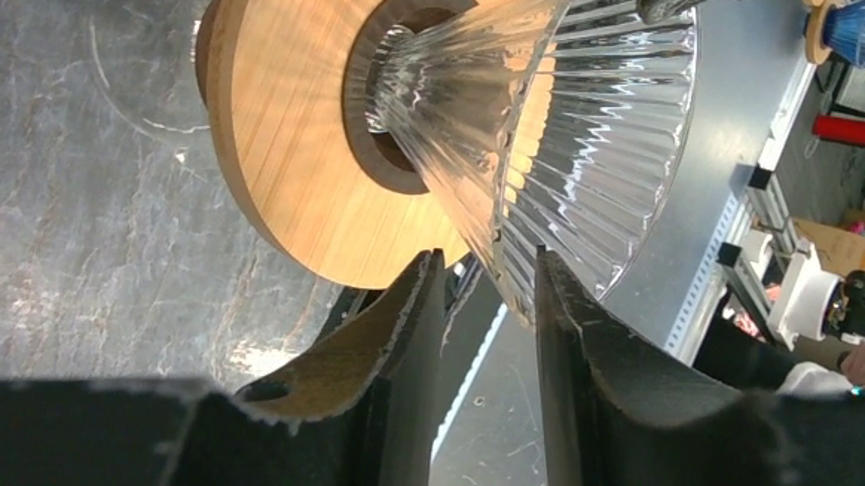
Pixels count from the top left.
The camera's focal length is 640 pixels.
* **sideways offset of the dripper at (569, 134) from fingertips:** Right 0.026 m
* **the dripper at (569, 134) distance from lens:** 0.201 m
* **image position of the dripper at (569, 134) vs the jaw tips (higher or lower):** Higher
